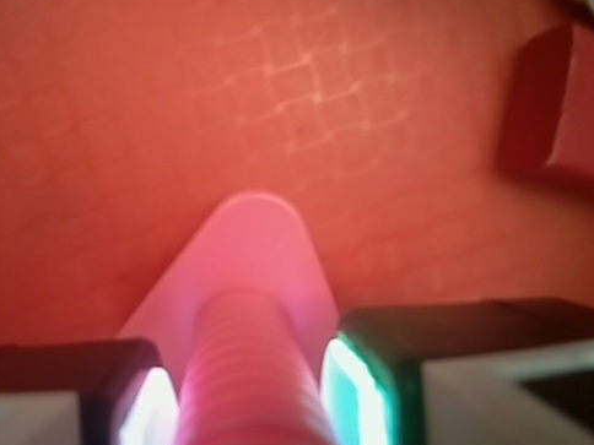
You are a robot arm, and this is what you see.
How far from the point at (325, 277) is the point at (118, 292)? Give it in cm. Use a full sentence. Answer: The direct distance between the point at (118, 292) and the point at (325, 277) works out to 4.4 cm.
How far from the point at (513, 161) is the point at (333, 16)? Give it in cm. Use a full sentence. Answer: The direct distance between the point at (333, 16) and the point at (513, 161) works out to 4.8 cm.
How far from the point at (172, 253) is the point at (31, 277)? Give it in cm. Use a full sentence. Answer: The direct distance between the point at (31, 277) and the point at (172, 253) works out to 3.0 cm.
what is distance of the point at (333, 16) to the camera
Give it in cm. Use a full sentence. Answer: The point at (333, 16) appears at a camera distance of 8.4 cm.
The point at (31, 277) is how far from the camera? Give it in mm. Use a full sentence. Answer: Along the camera's viewing axis, the point at (31, 277) is 78 mm out.
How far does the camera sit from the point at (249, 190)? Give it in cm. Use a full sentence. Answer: The z-distance from the camera to the point at (249, 190) is 8.4 cm.
